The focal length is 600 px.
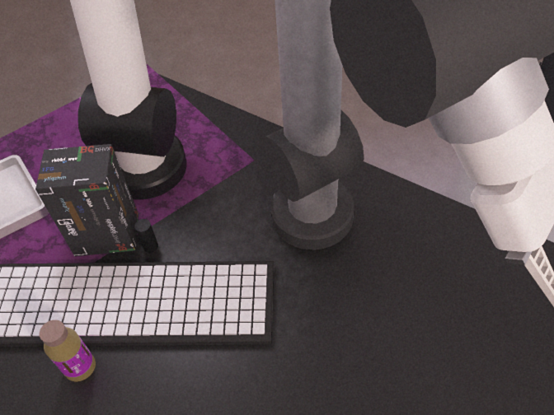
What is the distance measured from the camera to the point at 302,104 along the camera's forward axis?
28.65 inches

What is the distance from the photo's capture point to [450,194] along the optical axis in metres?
2.175

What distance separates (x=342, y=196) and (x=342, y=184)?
24 millimetres

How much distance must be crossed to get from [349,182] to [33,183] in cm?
52.4

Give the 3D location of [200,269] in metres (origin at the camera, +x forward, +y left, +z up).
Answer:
(0.899, 0.113, -0.092)

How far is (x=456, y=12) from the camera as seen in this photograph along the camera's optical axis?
1.022ft

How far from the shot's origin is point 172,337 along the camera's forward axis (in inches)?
32.99

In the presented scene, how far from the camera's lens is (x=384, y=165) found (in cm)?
227.5

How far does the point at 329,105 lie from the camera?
28.98 inches

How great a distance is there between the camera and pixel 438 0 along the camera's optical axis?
0.309 metres

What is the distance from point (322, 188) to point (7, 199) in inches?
21.06

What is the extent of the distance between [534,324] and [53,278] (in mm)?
697

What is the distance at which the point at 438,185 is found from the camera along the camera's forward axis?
220.3 cm

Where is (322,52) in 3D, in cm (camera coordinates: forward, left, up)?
(66.8, -5.1, 17.3)

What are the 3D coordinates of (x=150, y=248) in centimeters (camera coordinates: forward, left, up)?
(93.4, 19.4, -6.3)

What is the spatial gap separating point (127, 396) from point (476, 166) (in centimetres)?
59.2

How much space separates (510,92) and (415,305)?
1.814 feet

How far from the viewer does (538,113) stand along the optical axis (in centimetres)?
37.6
